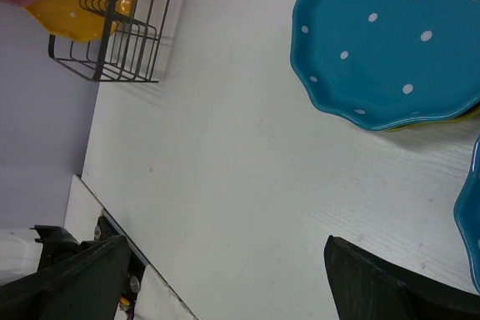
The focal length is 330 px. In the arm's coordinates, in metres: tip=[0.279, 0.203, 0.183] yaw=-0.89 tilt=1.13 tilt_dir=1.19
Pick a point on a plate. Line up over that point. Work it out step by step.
Plate: at (474, 205)
Where the gripper would land: (382, 228)
Offset right in the image: about 0.067 m
Offset up in the image: about 0.018 m
Image right, in the arm's axes = (cos(yaw), sin(yaw)) = (cos(-0.89), sin(-0.89)) = (0.629, -0.777)
Image up, in the arm's axes = (-sin(yaw), cos(yaw)) = (0.777, 0.629)
Move = offset right * image right + offset up * image up = 0.067 * (0.629, -0.777) + 0.018 * (0.777, 0.629) = (0.056, -0.041) m
Goal = tip + move = (0.279, 0.203) + (0.056, -0.041) = (0.335, 0.162) m
Distance to move = sqrt(0.056^2 + (-0.041)^2) = 0.069 m
Already lined up (within 0.02 m)? 0.069 >= 0.02, so no
